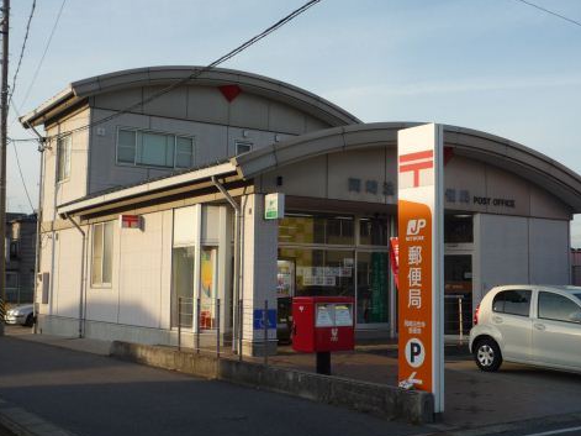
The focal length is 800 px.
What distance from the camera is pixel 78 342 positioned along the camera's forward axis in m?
23.2

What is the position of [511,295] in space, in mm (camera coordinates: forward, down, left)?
(14675, 1443, -4095)

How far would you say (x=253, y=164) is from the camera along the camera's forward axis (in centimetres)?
1585

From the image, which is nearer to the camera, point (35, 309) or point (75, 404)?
point (75, 404)

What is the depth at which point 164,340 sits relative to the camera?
19649mm

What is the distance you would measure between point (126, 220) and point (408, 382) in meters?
11.8

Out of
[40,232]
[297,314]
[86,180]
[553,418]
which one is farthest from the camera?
[40,232]

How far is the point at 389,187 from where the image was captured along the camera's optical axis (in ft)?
61.2

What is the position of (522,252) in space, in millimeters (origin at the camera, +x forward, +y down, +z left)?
(20739, 909, -6091)

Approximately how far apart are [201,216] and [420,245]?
836 cm

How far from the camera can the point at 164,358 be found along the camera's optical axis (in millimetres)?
16200

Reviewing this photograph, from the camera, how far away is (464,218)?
20.4 metres

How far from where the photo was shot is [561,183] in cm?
2059

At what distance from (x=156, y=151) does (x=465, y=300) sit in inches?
416

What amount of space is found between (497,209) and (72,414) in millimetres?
12634

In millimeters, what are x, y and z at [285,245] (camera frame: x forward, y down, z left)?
(19178, 648, 115)

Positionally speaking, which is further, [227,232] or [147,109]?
[147,109]

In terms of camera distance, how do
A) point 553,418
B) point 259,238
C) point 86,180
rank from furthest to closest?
point 86,180
point 259,238
point 553,418

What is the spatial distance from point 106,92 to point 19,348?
7.80m

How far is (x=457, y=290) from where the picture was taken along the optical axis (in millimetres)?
20398

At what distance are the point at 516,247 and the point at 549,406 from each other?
972cm

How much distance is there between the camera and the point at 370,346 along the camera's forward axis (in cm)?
1864

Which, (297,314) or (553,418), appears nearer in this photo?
(553,418)
